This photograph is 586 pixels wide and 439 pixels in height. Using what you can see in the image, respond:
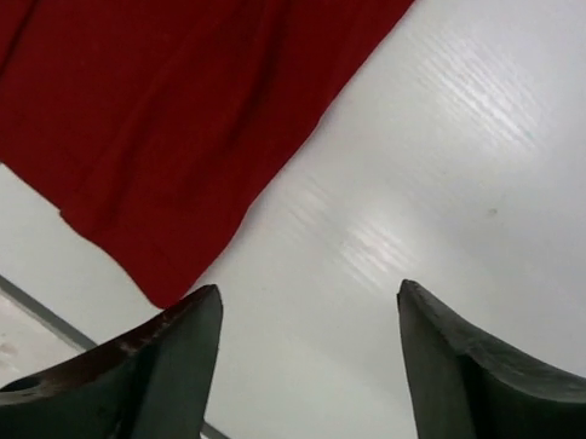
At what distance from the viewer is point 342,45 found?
0.239m

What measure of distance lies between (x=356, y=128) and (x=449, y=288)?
108 millimetres

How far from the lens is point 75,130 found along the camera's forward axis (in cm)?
28.1

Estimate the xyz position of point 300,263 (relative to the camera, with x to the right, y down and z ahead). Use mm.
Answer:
(5, 26, 286)

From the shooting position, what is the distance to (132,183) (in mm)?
284

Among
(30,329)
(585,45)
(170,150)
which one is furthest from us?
(30,329)

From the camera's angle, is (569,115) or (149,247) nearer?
(569,115)

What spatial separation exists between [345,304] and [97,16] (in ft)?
0.687

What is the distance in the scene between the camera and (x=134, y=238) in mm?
294

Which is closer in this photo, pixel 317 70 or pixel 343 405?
pixel 317 70

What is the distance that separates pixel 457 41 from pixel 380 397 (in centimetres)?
21.9

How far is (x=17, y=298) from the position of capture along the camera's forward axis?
12.86 inches

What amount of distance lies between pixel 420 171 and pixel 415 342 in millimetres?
151

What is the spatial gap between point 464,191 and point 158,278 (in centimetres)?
18.7

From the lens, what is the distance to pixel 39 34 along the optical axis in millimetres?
267

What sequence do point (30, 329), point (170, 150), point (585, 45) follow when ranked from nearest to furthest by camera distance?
1. point (585, 45)
2. point (170, 150)
3. point (30, 329)

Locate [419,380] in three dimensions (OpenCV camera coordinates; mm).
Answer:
(33, 41, 120)

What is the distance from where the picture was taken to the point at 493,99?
23.9 cm

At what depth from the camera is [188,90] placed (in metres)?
0.262

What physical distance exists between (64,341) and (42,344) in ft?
0.052

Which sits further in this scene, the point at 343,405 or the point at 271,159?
the point at 343,405

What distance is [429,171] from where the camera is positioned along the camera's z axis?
0.256 m

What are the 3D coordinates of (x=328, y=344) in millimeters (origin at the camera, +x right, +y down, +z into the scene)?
(23, 79, 301)
